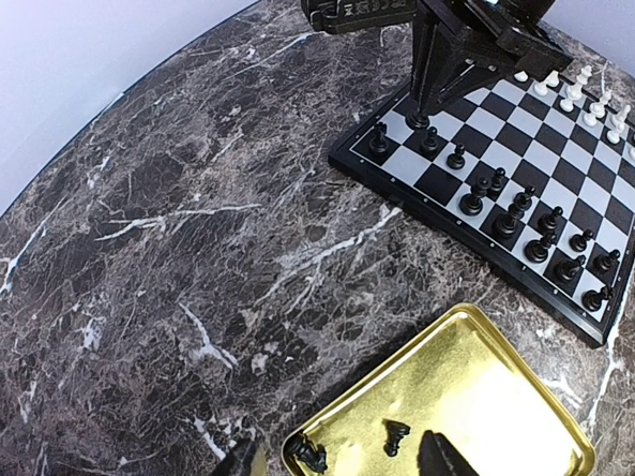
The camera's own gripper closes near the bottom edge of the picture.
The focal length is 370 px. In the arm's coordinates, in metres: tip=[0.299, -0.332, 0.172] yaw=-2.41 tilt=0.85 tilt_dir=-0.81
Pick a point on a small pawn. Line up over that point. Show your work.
Small pawn: at (469, 204)
Spot straight below the gripper: (348, 431)
Gap right in the image ≈ 0.098 m
Gap up in the image ≈ 0.160 m
Image right, in the arm's axes = (cos(yaw), sin(yaw)) = (cos(-2.41), sin(-2.41)) = (-0.744, -0.668)
Image up, in the arm's axes = (-sin(yaw), cos(yaw)) = (0.668, -0.744)
Move = gap right × image right + gap up × image up = 0.098 × (-0.744, -0.668) + 0.160 × (0.668, -0.744) = (0.034, -0.185) m
Goal = tip + move = (0.299, -0.332) + (0.034, -0.185) = (0.333, -0.517) m
Length of the move = √(0.034² + (-0.185)²) = 0.188 m
Already lined up (within 0.02 m)? 0.188 ≥ 0.02, so no
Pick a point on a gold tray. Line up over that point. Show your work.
Gold tray: at (457, 381)
Spot straight below the gripper: (348, 431)
Gap right in the image ≈ 0.079 m
Gap up in the image ≈ 0.031 m
Image right, in the arm's axes = (cos(yaw), sin(yaw)) = (cos(-2.41), sin(-2.41)) = (-0.744, -0.668)
Image up, in the arm's axes = (-sin(yaw), cos(yaw)) = (0.668, -0.744)
Move = gap right × image right + gap up × image up = 0.079 × (-0.744, -0.668) + 0.031 × (0.668, -0.744) = (-0.038, -0.076) m
Goal = tip + move = (0.299, -0.332) + (-0.038, -0.076) = (0.261, -0.408) m
Length of the move = √((-0.038)² + (-0.076)²) = 0.085 m
Already lined up (within 0.02 m)? 0.085 ≥ 0.02, so no
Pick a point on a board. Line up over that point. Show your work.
Board: at (515, 129)
Spot straight below the gripper: (348, 431)
Gap right in the image ≈ 0.169 m
Gap up in the image ≈ 0.251 m
Image right, in the arm's axes = (cos(yaw), sin(yaw)) = (cos(-2.41), sin(-2.41)) = (-0.744, -0.668)
Image up, in the arm's axes = (-sin(yaw), cos(yaw)) = (0.668, -0.744)
Move = gap right × image right + gap up × image up = 0.169 × (-0.744, -0.668) + 0.251 × (0.668, -0.744) = (0.042, -0.300) m
Goal = tip + move = (0.299, -0.332) + (0.042, -0.300) = (0.341, -0.632) m
Length of the move = √(0.042² + (-0.300)²) = 0.303 m
Already lined up (within 0.02 m)? 0.303 ≥ 0.02, so no
